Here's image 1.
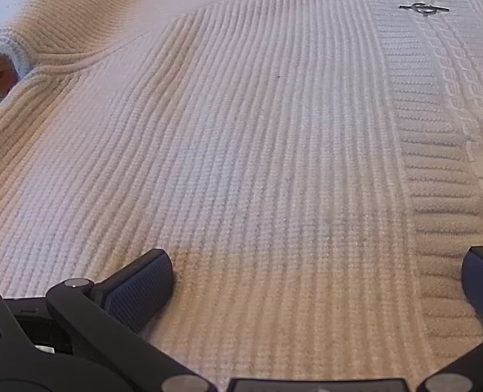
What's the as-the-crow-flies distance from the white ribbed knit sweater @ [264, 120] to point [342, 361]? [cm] 11.5
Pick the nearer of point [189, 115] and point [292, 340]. point [292, 340]
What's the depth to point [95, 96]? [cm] 23.0
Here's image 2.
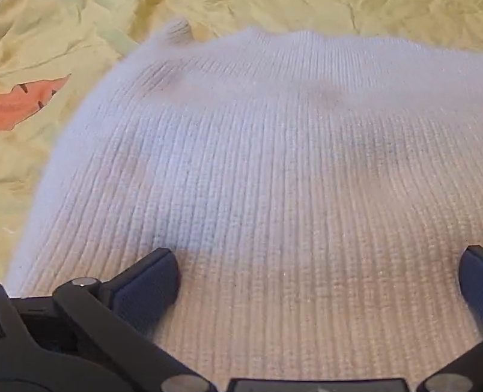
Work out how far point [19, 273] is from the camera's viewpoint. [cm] 12.8
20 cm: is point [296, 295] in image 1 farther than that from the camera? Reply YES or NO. NO
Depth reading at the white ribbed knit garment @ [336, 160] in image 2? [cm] 17.5
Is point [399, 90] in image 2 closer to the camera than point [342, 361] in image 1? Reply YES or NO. NO
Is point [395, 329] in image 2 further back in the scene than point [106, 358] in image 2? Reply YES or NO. YES
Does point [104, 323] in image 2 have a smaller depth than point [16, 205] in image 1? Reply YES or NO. YES
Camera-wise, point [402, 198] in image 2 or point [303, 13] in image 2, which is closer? point [402, 198] in image 2
